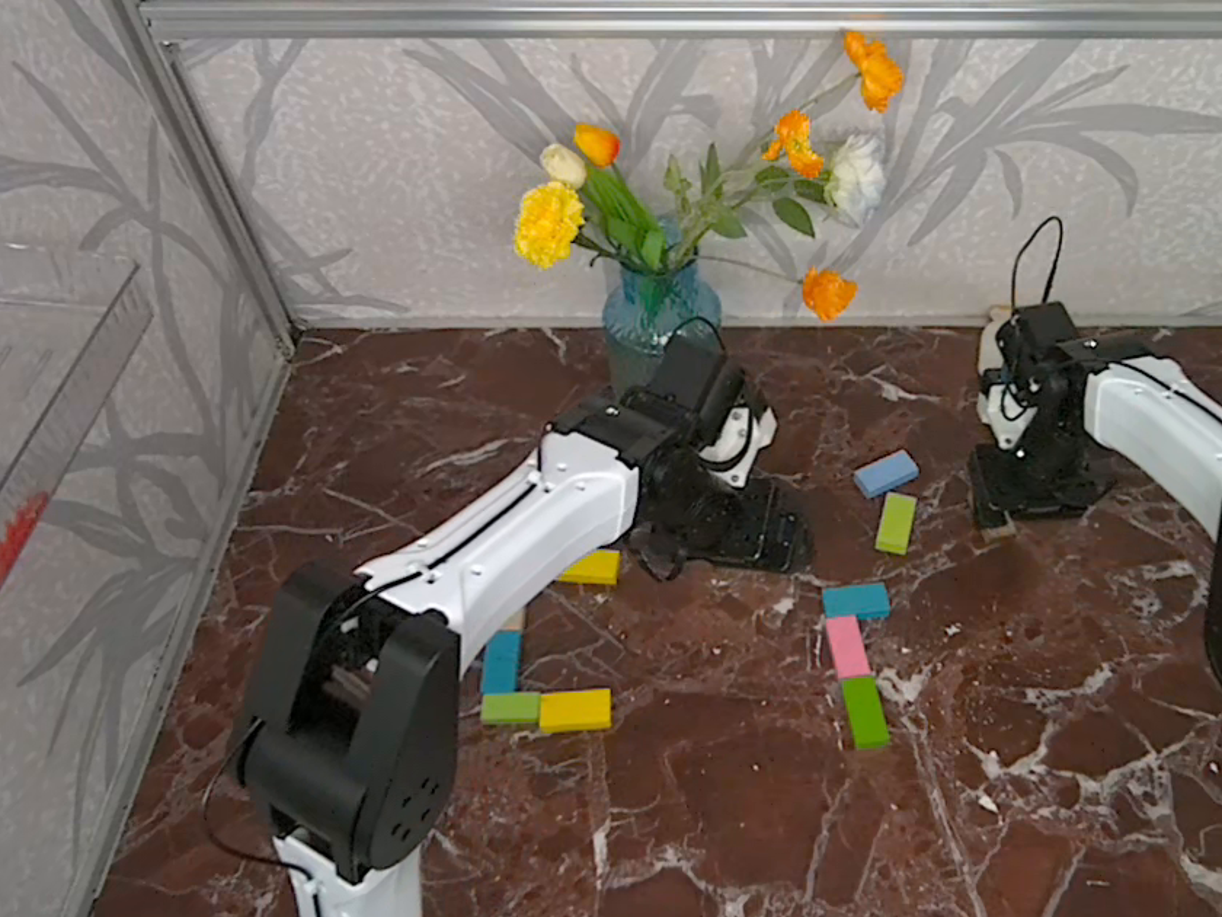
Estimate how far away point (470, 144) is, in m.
1.091
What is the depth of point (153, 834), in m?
0.872
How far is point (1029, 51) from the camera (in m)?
1.021
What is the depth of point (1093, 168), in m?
1.124
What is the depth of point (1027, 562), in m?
1.039
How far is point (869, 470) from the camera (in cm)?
109.9
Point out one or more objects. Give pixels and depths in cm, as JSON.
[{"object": "pink block", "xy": [850, 652], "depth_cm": 96.2}, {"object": "artificial flower bouquet", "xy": [588, 198], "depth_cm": 100.9}]
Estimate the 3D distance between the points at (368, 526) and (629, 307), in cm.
33.9
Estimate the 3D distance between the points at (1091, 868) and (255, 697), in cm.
65.5
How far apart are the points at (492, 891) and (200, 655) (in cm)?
36.4
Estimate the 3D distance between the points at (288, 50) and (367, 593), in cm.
70.1
